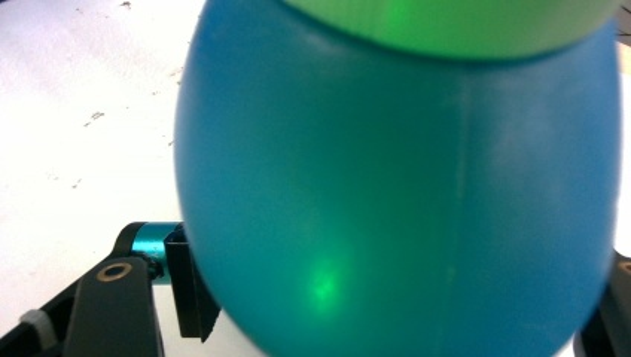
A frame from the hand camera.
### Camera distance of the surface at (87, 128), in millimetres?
232 mm

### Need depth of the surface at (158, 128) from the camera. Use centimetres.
23.5 cm

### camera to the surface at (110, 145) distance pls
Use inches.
8.9 in

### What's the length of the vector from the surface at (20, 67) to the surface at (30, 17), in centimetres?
6.9 cm

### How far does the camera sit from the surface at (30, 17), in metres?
0.294 m

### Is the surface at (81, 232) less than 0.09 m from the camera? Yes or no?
no

